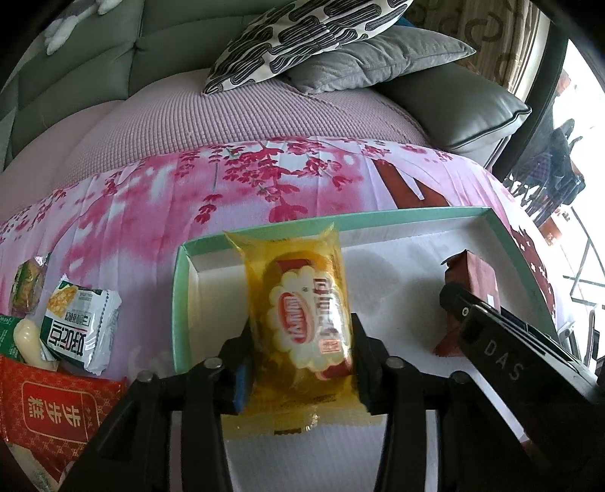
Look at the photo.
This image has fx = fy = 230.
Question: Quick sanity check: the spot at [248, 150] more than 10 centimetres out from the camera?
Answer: Yes.

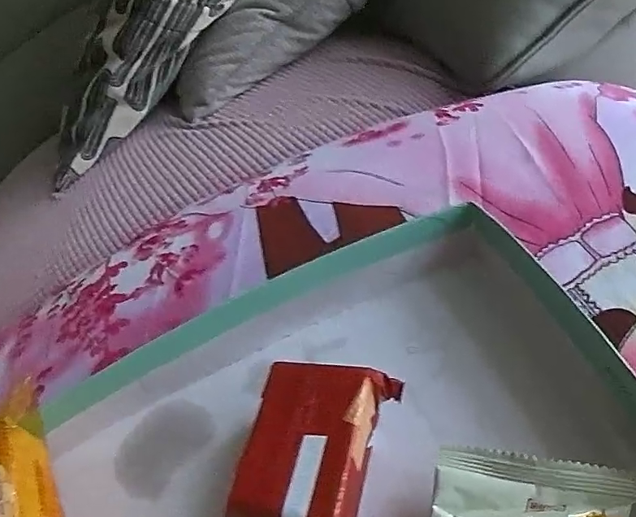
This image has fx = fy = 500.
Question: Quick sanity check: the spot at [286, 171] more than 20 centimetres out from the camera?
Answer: Yes.

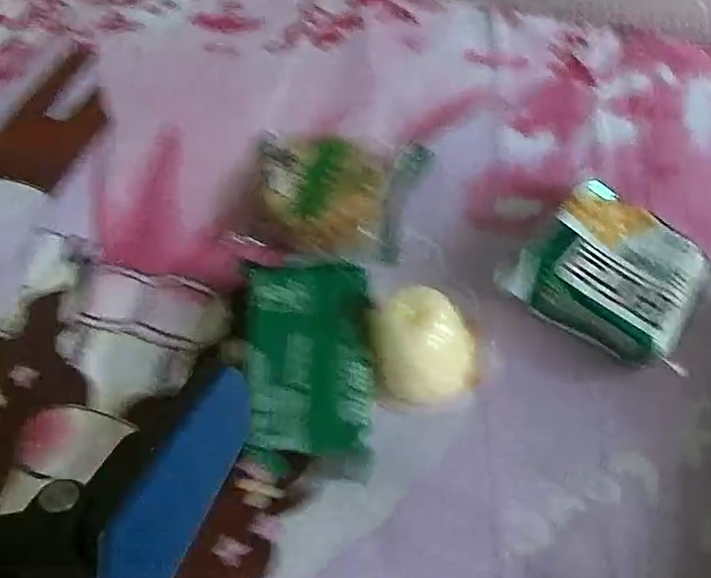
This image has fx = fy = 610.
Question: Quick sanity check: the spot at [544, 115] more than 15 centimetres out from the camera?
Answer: Yes.

